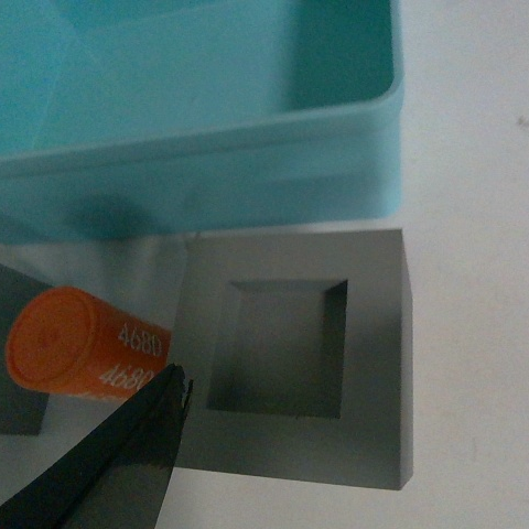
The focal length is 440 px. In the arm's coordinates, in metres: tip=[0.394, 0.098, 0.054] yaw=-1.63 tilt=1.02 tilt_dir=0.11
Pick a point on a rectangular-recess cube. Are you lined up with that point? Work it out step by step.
Rectangular-recess cube: pixel (293, 335)
Spot straight below the gripper: (372, 407)
Error right in the picture ≈ -0.032 m
Error up in the picture ≈ 0.031 m
Picture right, in the arm's axes = (cos(yaw), sin(yaw)) = (cos(-1.63), sin(-1.63)) = (-0.059, -0.998)
Picture up, in the arm's axes = (-sin(yaw), cos(yaw)) = (0.998, -0.059)
Move = error right × picture right + error up × picture up = -0.032 × (-0.059, -0.998) + 0.031 × (0.998, -0.059) = (0.033, 0.030) m
Target = tip + move = (0.394, 0.098) + (0.033, 0.030) = (0.427, 0.128) m
Length of the move = √(0.033² + 0.030²) = 0.045 m
Lined up (within 0.02 m)? 0.045 ≥ 0.02, so no
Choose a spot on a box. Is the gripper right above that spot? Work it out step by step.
Box: pixel (115, 120)
Spot straight below the gripper: (372, 407)
Error right in the picture ≈ -0.205 m
Error up in the picture ≈ 0.244 m
Picture right, in the arm's axes = (cos(yaw), sin(yaw)) = (cos(-1.63), sin(-1.63)) = (-0.059, -0.998)
Picture up, in the arm's axes = (-sin(yaw), cos(yaw)) = (0.998, -0.059)
Move = error right × picture right + error up × picture up = -0.205 × (-0.059, -0.998) + 0.244 × (0.998, -0.059) = (0.256, 0.190) m
Target = tip + move = (0.394, 0.098) + (0.256, 0.190) = (0.650, 0.288) m
Length of the move = √(0.256² + 0.190²) = 0.319 m
Lined up (within 0.02 m)? 0.319 ≥ 0.02, so no
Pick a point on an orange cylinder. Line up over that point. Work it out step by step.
Orange cylinder: pixel (76, 346)
Spot straight below the gripper: (372, 407)
Error right in the picture ≈ -0.126 m
Error up in the picture ≈ 0.030 m
Picture right, in the arm's axes = (cos(yaw), sin(yaw)) = (cos(-1.63), sin(-1.63)) = (-0.059, -0.998)
Picture up, in the arm's axes = (-sin(yaw), cos(yaw)) = (0.998, -0.059)
Move = error right × picture right + error up × picture up = -0.126 × (-0.059, -0.998) + 0.030 × (0.998, -0.059) = (0.037, 0.124) m
Target = tip + move = (0.394, 0.098) + (0.037, 0.124) = (0.431, 0.222) m
Length of the move = √(0.037² + 0.124²) = 0.129 m
Lined up before moving (within 0.02 m)? 0.129 ≥ 0.02, so no
